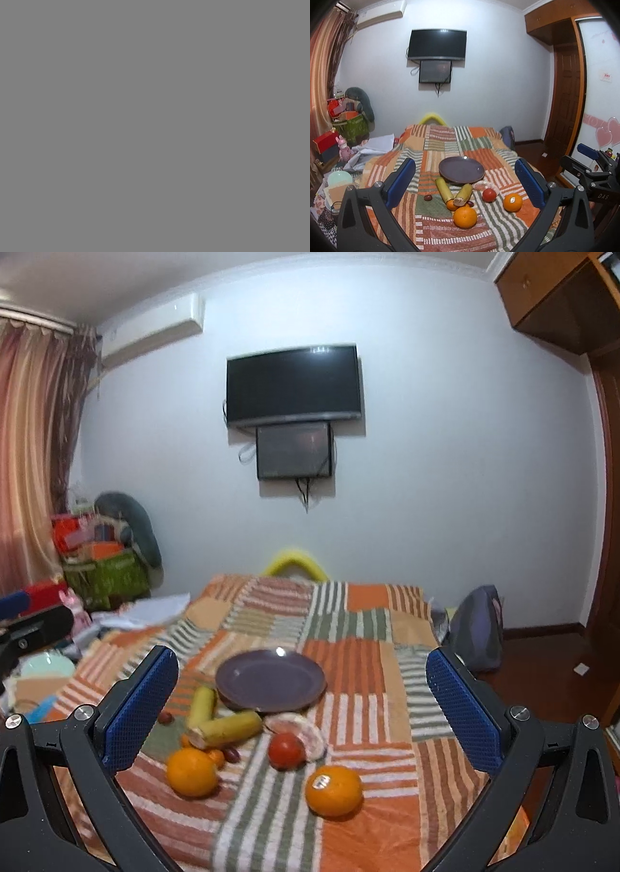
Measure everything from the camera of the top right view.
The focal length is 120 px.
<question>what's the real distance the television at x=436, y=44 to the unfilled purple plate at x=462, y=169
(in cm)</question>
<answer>141.7</answer>
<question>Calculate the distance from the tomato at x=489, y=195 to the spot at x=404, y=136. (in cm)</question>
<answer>66.0</answer>
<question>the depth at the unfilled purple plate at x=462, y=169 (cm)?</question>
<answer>49.2</answer>
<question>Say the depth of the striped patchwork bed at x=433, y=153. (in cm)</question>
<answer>60.7</answer>
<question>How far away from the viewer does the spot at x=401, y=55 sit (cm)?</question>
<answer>119.3</answer>
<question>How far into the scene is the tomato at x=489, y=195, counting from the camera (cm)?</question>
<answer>32.8</answer>
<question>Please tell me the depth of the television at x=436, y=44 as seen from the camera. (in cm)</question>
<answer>119.2</answer>
